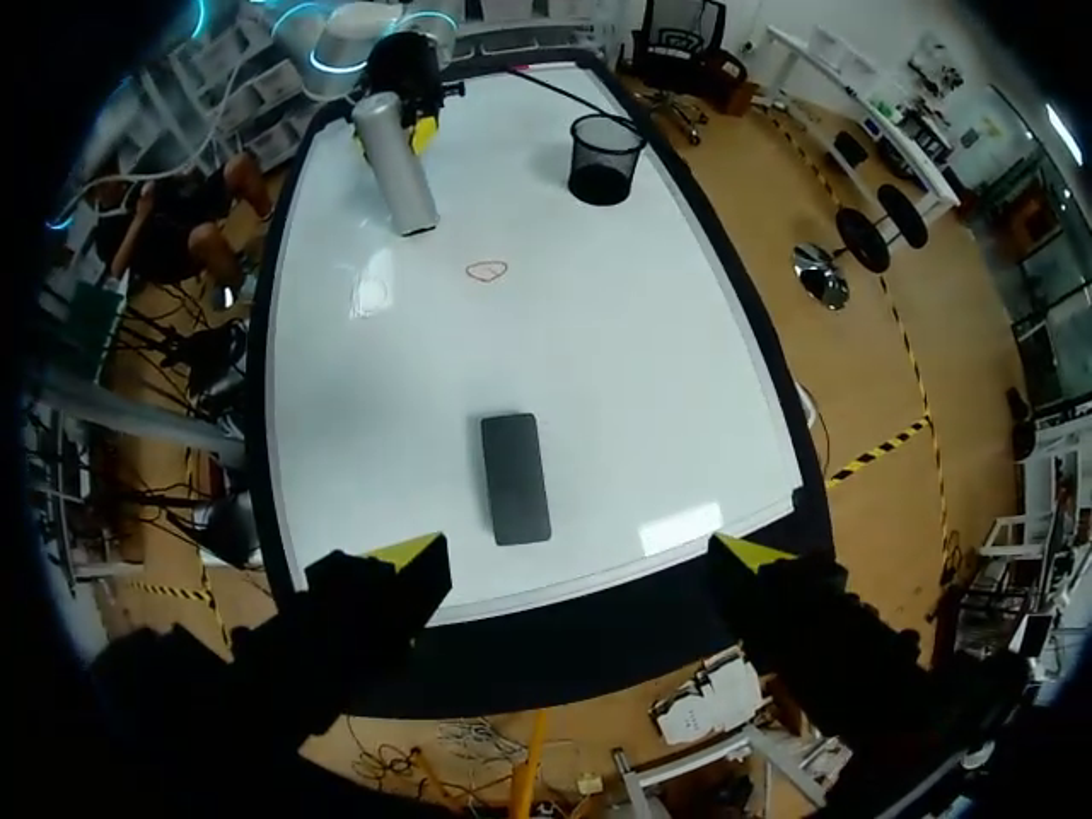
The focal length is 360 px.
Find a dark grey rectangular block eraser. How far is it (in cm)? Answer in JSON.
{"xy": [509, 435], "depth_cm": 30.1}
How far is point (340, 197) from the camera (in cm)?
39.0
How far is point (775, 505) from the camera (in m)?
0.338
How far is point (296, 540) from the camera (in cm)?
29.4
